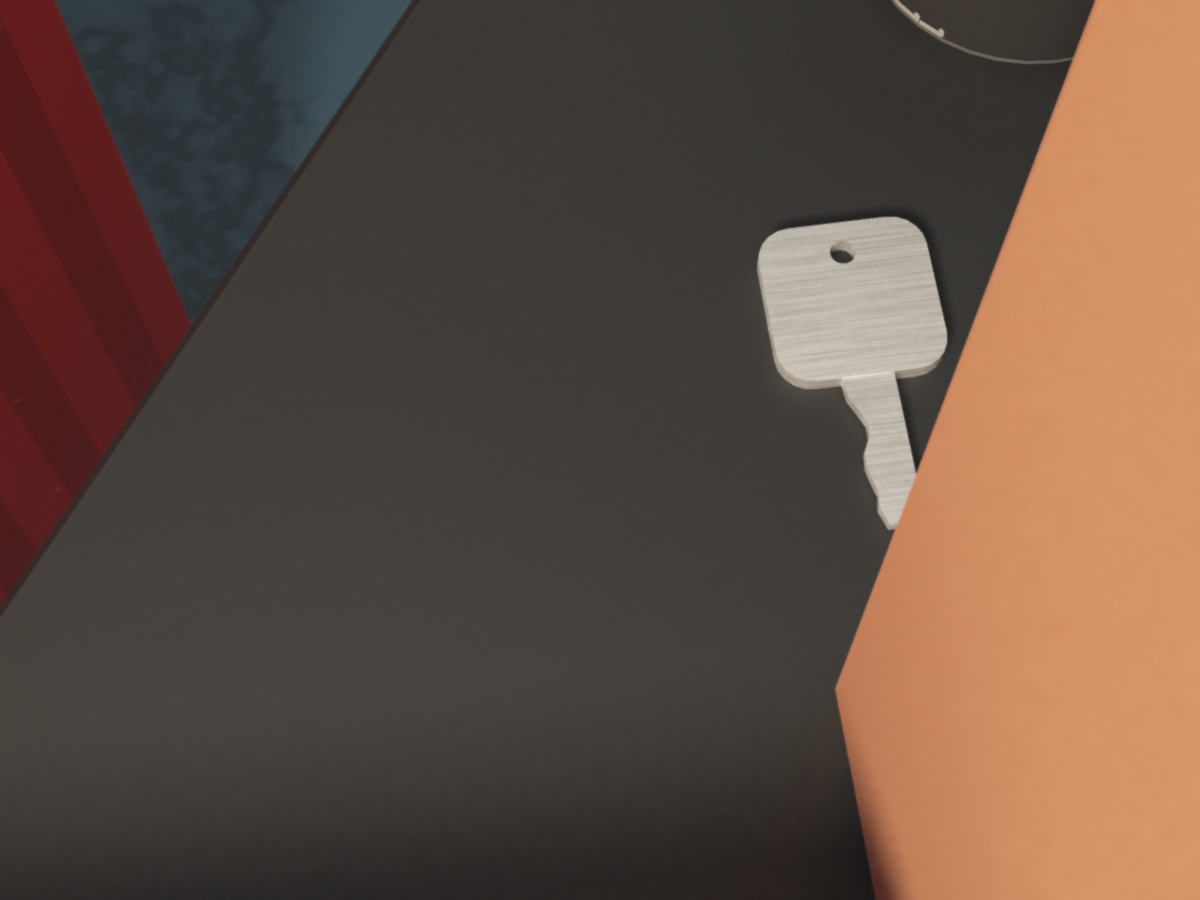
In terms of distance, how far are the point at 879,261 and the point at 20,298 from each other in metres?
0.59

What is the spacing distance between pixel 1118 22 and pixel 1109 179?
11 millimetres

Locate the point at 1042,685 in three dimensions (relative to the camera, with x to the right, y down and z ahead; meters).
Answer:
(0.038, 0.020, 0.172)

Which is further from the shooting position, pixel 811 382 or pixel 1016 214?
pixel 811 382

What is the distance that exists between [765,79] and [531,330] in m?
0.06

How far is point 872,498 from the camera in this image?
0.30 meters

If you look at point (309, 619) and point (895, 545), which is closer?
point (895, 545)

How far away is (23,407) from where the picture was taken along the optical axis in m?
0.87

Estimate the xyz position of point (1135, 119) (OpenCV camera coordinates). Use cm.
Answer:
(3.5, -2.1, 13.0)

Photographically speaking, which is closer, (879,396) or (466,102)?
(879,396)

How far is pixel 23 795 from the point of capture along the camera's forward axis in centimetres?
28.1

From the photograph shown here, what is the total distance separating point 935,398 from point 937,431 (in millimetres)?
106

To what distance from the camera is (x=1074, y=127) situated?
143 mm

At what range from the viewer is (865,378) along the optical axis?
303 millimetres

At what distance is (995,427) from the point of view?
0.580 ft

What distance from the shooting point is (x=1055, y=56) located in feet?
1.05

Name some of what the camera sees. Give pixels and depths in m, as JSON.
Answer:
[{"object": "key", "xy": [857, 329], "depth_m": 0.306}]

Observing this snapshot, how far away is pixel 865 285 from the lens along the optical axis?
30.9 cm
